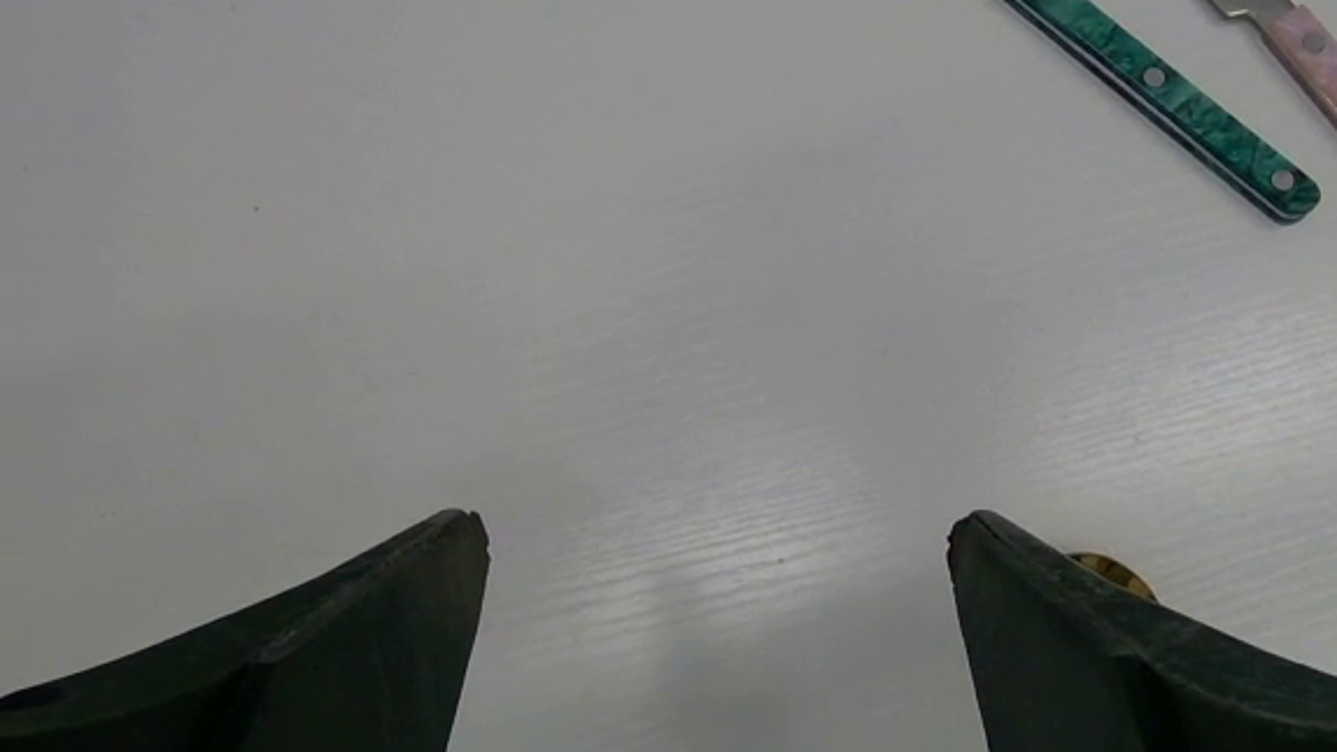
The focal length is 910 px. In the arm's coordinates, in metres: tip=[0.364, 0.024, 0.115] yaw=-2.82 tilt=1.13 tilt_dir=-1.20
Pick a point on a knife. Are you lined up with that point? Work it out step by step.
Knife: pixel (1193, 119)
Where the gripper would land if it went straight down: (766, 573)
Gap right in the picture ≈ 0.124 m
Gap up in the picture ≈ 0.125 m
Picture right, in the arm's axes = (cos(yaw), sin(yaw)) = (cos(-2.82), sin(-2.82)) = (-0.949, -0.316)
Picture up, in the arm's axes = (-sin(yaw), cos(yaw)) = (0.316, -0.949)
Move = gap right * picture right + gap up * picture up = 0.124 * (-0.949, -0.316) + 0.125 * (0.316, -0.949) = (-0.078, -0.158) m
Goal = tip + move = (0.364, 0.024) + (-0.078, -0.158) = (0.286, -0.134) m
Length of the move = sqrt((-0.078)^2 + (-0.158)^2) = 0.176 m
Lined up (within 0.02 m)? 0.176 >= 0.02, so no
